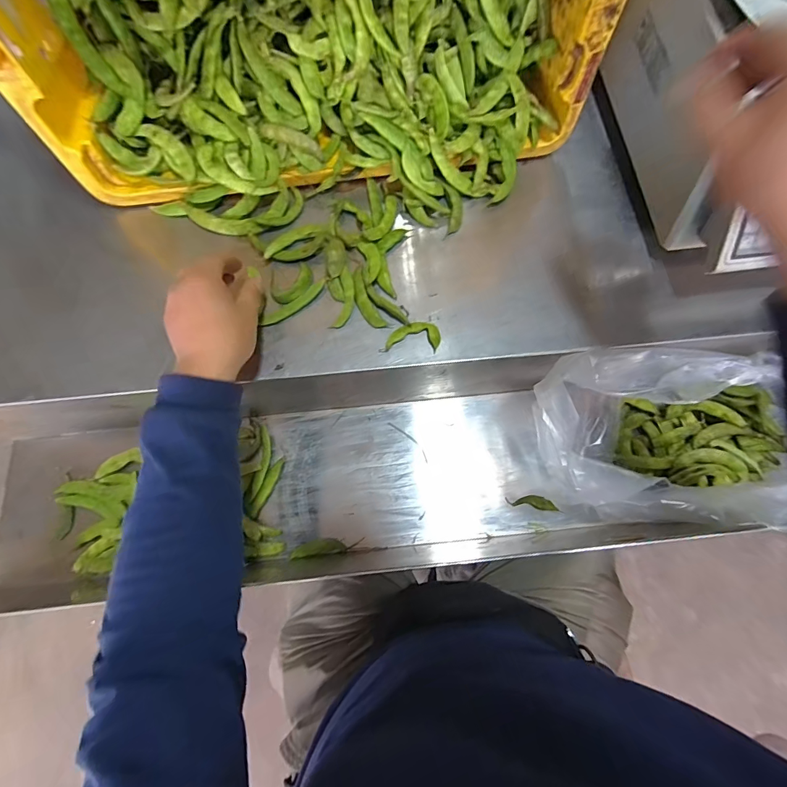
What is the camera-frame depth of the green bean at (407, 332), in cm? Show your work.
Edges: (386, 339), (441, 339)
Actual size across the view ~ 6.1 cm
Size in pixels = 441 - 386 = 55 px
Focal length ~ 390 px
Distance = focal length * actual size / size in pixels = 390 * 6.1 / 55 = 43.3 cm
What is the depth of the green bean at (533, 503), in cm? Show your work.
Edges: (508, 501), (559, 509)
Actual size across the view ~ 7.1 cm
Size in pixels = sqrt((559 - 508)**2 + (509 - 501)**2) = 52 px
Distance = focal length * actual size / size in pixels = 390 * 7.1 / 52 = 53.2 cm
